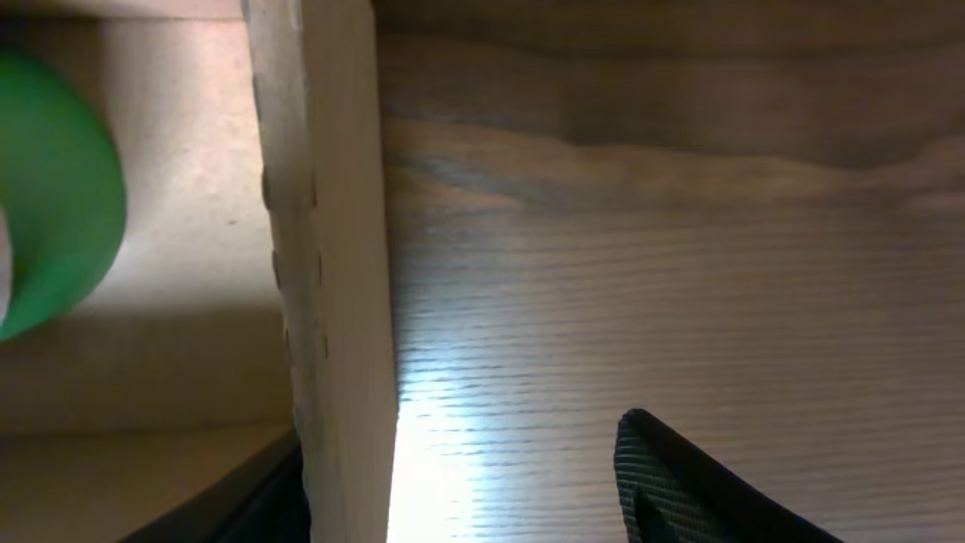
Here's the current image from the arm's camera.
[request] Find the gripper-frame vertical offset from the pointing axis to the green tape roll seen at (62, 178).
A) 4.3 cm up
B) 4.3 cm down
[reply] A
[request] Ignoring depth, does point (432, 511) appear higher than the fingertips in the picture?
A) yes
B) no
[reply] B
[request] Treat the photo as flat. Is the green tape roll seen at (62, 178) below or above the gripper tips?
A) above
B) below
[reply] A
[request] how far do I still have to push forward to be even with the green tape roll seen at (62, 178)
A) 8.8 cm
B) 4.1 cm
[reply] B
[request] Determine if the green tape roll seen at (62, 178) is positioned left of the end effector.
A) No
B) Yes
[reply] B
